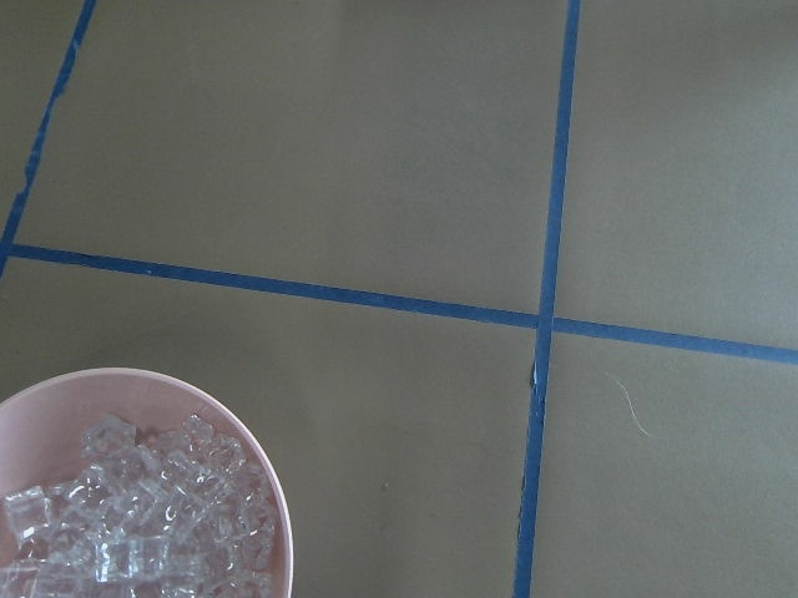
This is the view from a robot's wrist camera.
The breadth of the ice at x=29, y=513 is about 24 millimetres.
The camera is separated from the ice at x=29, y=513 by 338 millimetres.
